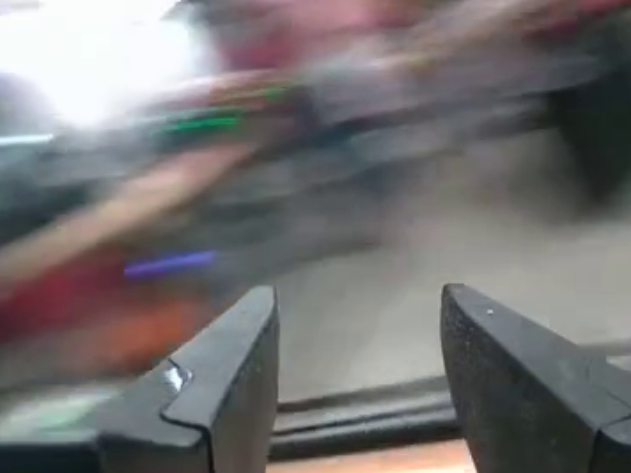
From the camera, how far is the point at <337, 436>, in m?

0.42 m.

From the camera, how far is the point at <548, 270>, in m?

1.79 m.

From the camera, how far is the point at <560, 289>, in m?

1.70 m.

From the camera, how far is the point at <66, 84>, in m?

2.18 m.

